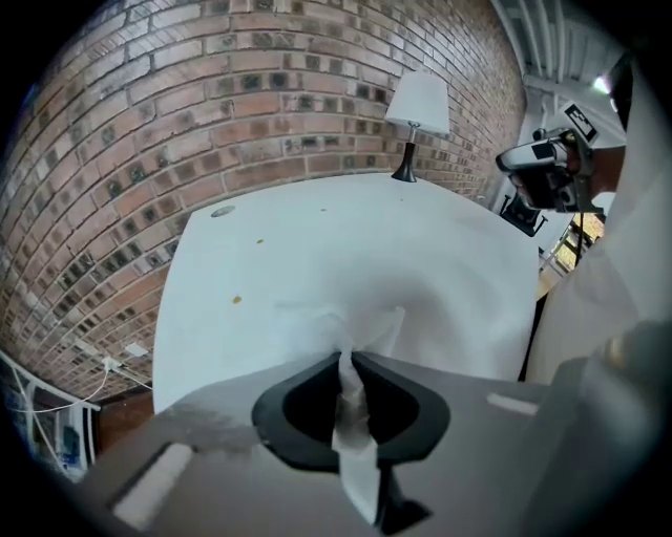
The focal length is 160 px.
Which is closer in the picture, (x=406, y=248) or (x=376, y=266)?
(x=376, y=266)

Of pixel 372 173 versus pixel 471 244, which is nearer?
pixel 471 244

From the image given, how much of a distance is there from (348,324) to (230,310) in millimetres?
117

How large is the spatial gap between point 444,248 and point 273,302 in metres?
0.249

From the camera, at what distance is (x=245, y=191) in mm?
376

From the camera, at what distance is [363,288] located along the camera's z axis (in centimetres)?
16.3

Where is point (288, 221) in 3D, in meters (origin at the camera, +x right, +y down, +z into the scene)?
(-0.089, -0.091, 0.258)

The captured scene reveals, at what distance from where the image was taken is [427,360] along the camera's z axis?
11.5cm

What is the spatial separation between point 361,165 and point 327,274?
1.762 ft

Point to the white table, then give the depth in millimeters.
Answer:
(345,236), 227 millimeters

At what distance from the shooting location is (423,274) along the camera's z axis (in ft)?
0.592

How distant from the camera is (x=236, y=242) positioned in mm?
216

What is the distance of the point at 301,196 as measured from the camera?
345 mm

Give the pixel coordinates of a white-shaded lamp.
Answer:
(417,106)

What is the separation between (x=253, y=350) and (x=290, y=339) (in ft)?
0.107

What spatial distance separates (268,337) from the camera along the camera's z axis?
0.124 meters

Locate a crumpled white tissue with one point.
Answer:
[352,319]

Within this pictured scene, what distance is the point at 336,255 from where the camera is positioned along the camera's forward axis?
0.647ft

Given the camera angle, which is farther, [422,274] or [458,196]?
[458,196]

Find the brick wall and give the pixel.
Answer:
(209, 114)

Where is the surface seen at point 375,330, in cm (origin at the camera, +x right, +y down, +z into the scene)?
(3.0, 4.8, 13.0)
